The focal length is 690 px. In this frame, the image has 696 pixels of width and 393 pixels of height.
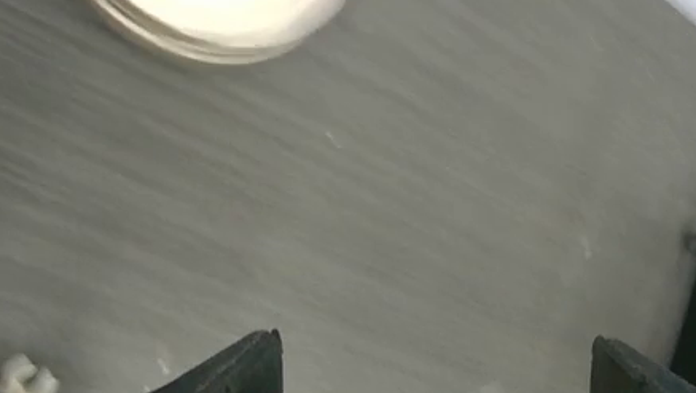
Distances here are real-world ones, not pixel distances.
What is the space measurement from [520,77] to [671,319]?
0.204 m

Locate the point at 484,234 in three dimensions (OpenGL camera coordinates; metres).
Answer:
(0.085, -0.024, -0.418)

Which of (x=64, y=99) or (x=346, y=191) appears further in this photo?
(x=346, y=191)

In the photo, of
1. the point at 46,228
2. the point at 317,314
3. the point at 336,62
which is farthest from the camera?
the point at 336,62

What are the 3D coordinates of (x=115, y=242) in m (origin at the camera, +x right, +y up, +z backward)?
(-0.108, -0.023, -0.342)

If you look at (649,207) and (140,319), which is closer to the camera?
(140,319)

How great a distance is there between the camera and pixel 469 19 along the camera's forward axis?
17.17 inches

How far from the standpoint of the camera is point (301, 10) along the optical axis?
30.2 centimetres

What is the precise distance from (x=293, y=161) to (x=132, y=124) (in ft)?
0.263

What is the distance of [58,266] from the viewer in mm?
332

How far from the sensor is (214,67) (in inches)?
14.65

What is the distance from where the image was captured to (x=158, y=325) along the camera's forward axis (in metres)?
0.342

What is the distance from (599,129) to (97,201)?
0.318 metres

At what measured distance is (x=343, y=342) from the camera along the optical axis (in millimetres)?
375

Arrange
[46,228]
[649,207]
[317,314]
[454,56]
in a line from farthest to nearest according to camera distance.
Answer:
[649,207]
[454,56]
[317,314]
[46,228]

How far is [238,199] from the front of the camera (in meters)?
0.366

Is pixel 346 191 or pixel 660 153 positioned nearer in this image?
pixel 346 191

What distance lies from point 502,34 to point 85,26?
241mm

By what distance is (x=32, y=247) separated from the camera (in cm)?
32.9

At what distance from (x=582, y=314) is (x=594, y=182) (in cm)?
9.1

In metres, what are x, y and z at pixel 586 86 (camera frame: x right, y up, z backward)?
(0.165, 0.076, -0.466)

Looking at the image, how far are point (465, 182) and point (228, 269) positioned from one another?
15.2 centimetres

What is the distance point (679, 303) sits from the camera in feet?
1.534
